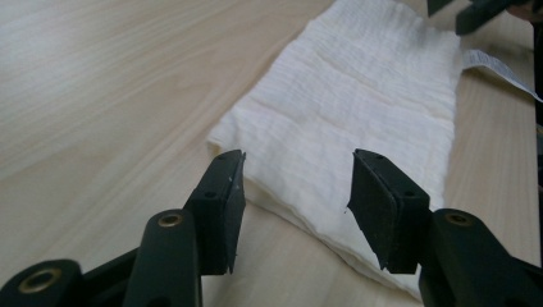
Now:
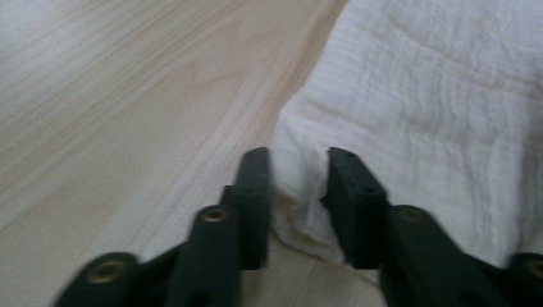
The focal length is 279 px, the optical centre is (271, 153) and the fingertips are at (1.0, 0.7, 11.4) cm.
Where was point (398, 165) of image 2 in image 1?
[311, 145]
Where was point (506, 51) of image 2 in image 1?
[406, 82]
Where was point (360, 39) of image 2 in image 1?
[294, 65]
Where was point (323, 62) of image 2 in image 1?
[265, 76]
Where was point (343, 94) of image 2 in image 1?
[276, 95]
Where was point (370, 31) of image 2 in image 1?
[302, 61]
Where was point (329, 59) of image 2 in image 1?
[269, 75]
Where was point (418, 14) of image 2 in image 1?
[341, 53]
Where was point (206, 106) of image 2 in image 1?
[182, 103]
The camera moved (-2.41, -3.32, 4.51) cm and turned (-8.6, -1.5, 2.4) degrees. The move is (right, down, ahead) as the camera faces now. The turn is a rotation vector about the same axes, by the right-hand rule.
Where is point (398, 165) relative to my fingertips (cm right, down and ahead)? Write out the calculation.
In image 1: (311, 145)
Lens distortion: small
With the camera's turn undone = (311, 145) rotated by (8.6, 1.5, -2.4) degrees = (318, 101)
Parallax in x = 318 − 398 = -80 px
Pixels from centre = 318 − 271 = 47 px
Depth = (focal length × move right − pixels from centre × move ahead) / parallax = (279 × (-2.41) − 47 × 4.51) / (-80) = (-672.39 − 211.97) / (-80) = -884.36 / (-80) = 11.1 cm
Right of the camera = (x − centre x) × depth / focal length = (398 − 271) × 11.1 / 279 = 5.1 cm
Down from the camera = (y − centre y) × depth / focal length = (165 − 153) × 11.1 / 279 = 0.5 cm
From the fingertips = (right, down, depth) − fingertips = (5.1, 0.5, 11.1) − (1.0, 0.7, 11.4) = (4.1, -0.2, -0.3) cm
Between the fingers? maybe
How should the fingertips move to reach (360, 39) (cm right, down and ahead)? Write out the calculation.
In image 1: (294, 65)
Lens distortion: small
With the camera's turn undone = (294, 65) rotated by (8.6, 1.5, -2.4) degrees = (298, 15)
Parallax in x = 298 − 360 = -62 px
Pixels from centre = 298 − 271 = 27 px
Depth = (focal length × move right − pixels from centre × move ahead) / parallax = (279 × (-2.41) − 27 × 4.51) / (-62) = (-672.39 − 121.77) / (-62) = -794.16 / (-62) = 12.8 cm
Right of the camera = (x − centre x) × depth / focal length = (360 − 271) × 12.8 / 279 = 4.1 cm
Down from the camera = (y − centre y) × depth / focal length = (39 − 153) × 12.8 / 279 = -5.2 cm
From the fingertips = (right, down, depth) − fingertips = (4.1, -5.2, 12.8) − (1.0, 0.7, 11.4) = (3.1, -5.9, 1.4) cm
Between the fingers? no
